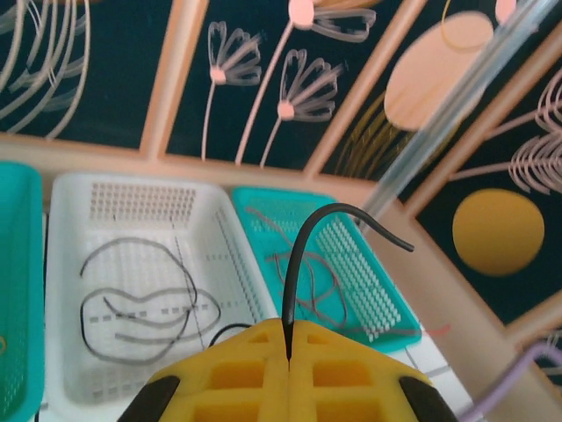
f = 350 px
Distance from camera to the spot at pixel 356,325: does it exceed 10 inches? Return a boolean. True
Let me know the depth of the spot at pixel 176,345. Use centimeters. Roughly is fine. ~49 centimeters.
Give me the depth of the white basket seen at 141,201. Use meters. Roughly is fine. ~0.57 meters.
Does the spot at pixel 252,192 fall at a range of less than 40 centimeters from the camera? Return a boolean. False
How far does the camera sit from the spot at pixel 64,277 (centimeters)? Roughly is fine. ~41 centimeters.
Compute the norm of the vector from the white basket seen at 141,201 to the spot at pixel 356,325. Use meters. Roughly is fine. ~0.45 meters.
